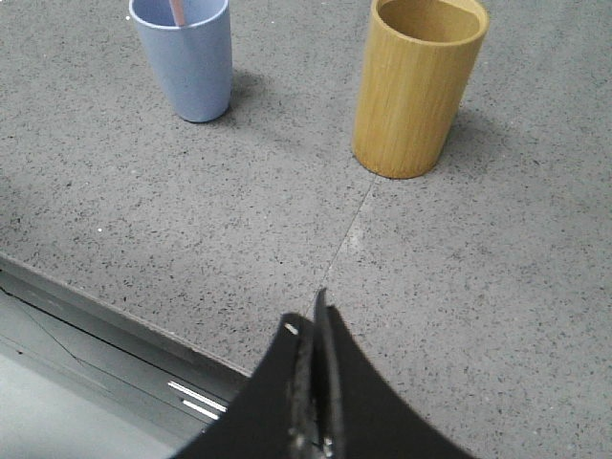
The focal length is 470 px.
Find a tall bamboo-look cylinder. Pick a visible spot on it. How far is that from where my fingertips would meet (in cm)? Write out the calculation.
Where the fingertips would meet: at (315, 347), depth ≈ 11.7 cm
Tall bamboo-look cylinder: at (424, 43), depth ≈ 30.4 cm
Ahead = object depth - fingertip depth = 30.4 - 11.7 = 18.7 cm
Right of the fingertips ≈ 7.5 cm
Down from the fingertips ≈ -14.4 cm
Distance = √(ahead² + right² + down²) = √(18.7² + 7.5² + (-14.4)²) = 24.8 cm
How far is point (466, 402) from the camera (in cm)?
29.8
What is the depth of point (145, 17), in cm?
39.1
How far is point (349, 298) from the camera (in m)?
0.340
